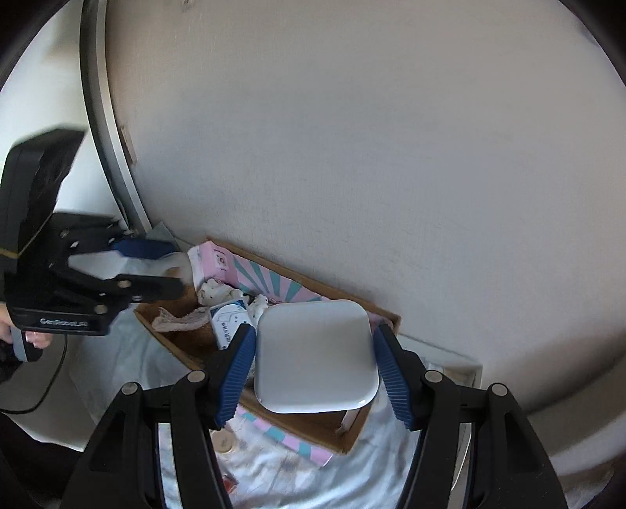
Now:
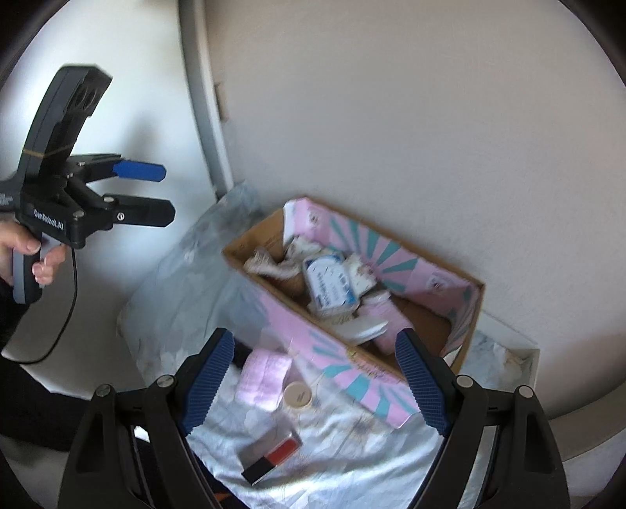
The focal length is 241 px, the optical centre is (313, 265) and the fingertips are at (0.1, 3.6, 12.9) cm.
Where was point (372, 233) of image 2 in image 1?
[273, 274]
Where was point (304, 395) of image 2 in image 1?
[227, 441]
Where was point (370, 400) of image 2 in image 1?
[291, 441]
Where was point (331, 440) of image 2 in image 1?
[262, 478]
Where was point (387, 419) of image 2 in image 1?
[311, 458]
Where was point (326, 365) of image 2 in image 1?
[245, 410]
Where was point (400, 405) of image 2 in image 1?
[320, 446]
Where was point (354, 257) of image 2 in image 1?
[261, 297]
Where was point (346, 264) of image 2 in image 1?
[251, 308]
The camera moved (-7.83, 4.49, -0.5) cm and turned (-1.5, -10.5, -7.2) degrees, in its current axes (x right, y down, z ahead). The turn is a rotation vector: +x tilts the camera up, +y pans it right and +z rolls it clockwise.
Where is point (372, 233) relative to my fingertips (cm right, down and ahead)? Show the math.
Match in image 1: (273, 274)
Lens distortion: small
With the camera's turn undone = (273, 274) rotated by (1.5, 10.5, 7.2) degrees = (317, 265)
Parallax in x = 317 - 372 = -55 px
Pixels from centre = 317 - 313 = 4 px
Depth = (focal length * move right - pixels from centre * move ahead) / parallax = (241 * (-7.83) - 4 * (-0.5)) / (-55) = (-1887.03 - (-2)) / (-55) = -1885.03 / (-55) = 34.3 cm
Right of the camera ~ 8.7 cm
Down from the camera ~ -4.7 cm
From the fingertips = (right, down, depth) - fingertips = (8.7, -4.7, 34.3) - (0.1, 3.6, 12.9) = (8.6, -8.3, 21.4) cm
Between the fingers? no
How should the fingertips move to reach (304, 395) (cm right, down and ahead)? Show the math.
Match in image 1: (227, 441)
Lens distortion: too large to triangulate
Depth by eye ~ 24.8 cm
Right of the camera ~ -1.0 cm
Down from the camera ~ 15.0 cm
From the fingertips = (right, down, depth) - fingertips = (-1.0, 15.0, 24.8) - (0.1, 3.6, 12.9) = (-1.1, 11.4, 11.9) cm
Between the fingers? no
